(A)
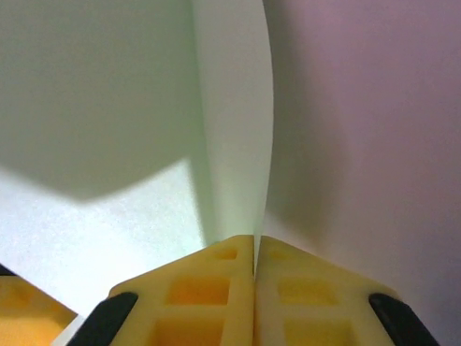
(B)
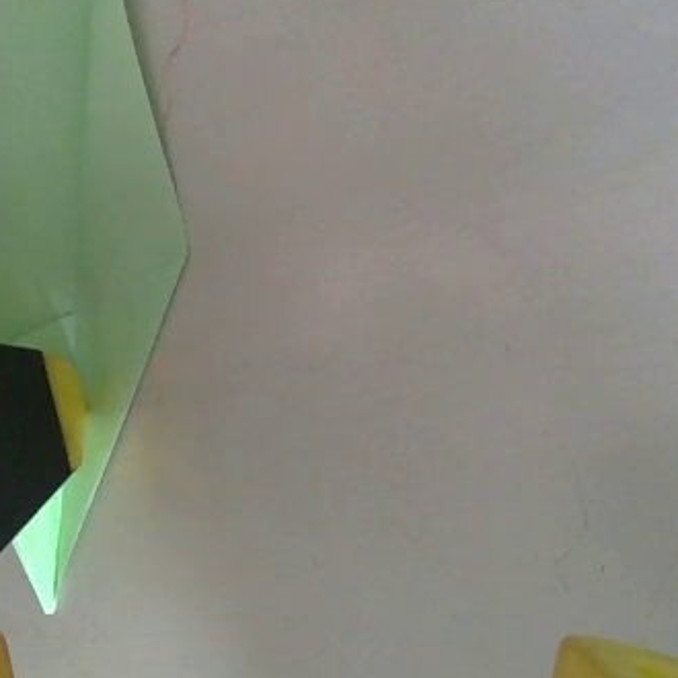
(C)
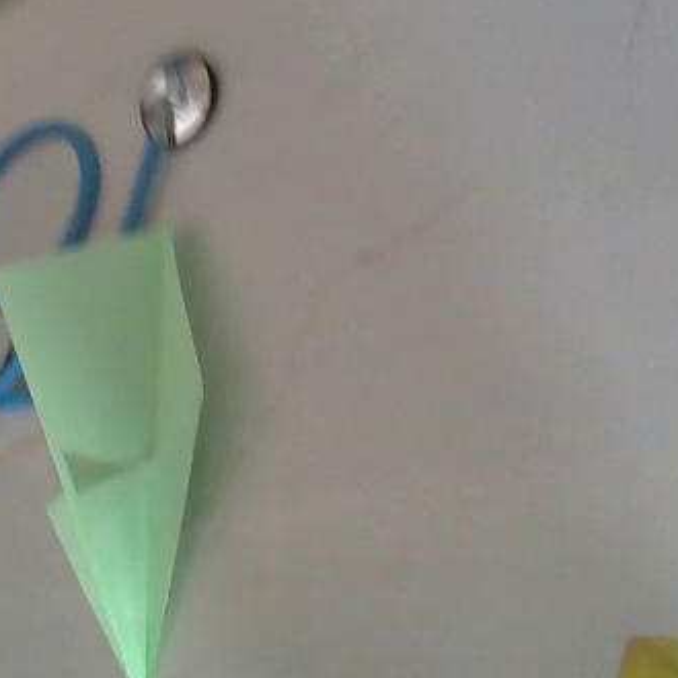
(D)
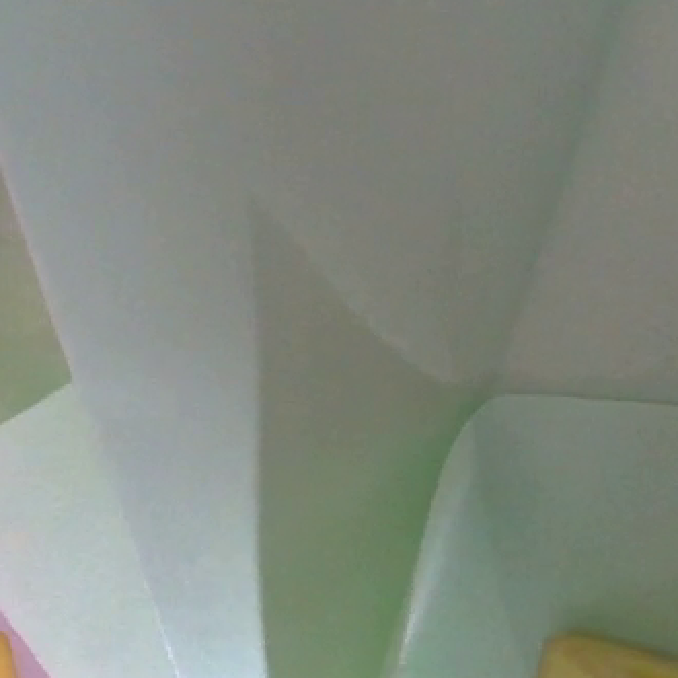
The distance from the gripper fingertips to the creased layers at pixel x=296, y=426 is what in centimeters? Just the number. 2.9
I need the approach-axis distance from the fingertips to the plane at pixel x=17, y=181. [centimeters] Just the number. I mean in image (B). 19.0
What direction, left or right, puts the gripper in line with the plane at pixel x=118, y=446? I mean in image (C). left
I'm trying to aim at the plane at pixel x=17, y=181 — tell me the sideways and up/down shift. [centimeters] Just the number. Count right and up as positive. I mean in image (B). -8.5, 1.4
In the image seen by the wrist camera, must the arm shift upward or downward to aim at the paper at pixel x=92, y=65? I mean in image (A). up
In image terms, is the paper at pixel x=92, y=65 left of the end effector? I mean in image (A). Yes.
